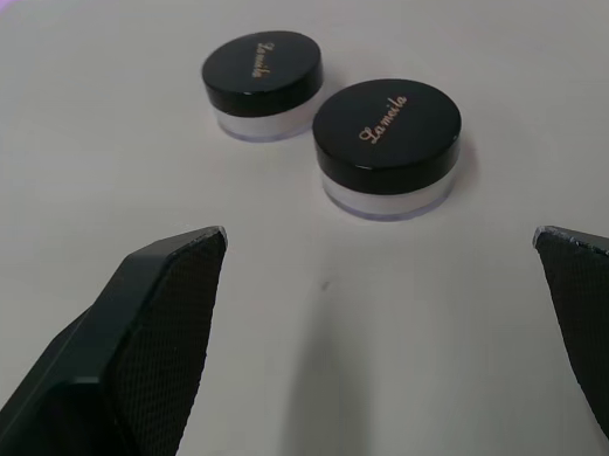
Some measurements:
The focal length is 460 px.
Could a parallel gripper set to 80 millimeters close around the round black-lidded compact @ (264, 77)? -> yes
